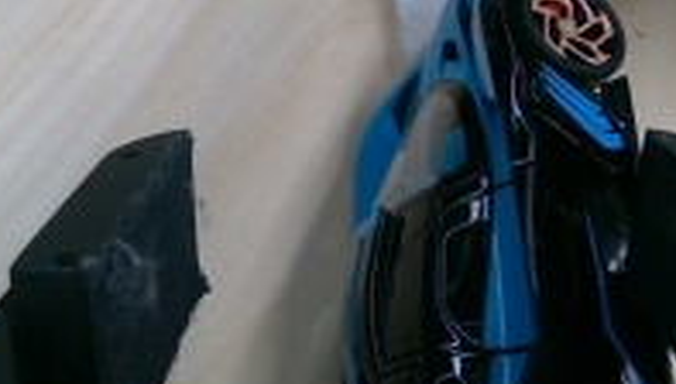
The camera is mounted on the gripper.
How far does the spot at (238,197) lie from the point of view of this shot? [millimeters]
172 mm from the camera.
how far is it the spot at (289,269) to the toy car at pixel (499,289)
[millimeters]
About 82 mm.
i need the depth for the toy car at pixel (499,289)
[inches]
3.5 in.
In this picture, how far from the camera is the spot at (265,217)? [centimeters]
That's 17.0 cm.
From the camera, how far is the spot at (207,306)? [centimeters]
15.9 cm from the camera.
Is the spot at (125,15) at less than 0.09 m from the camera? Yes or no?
no
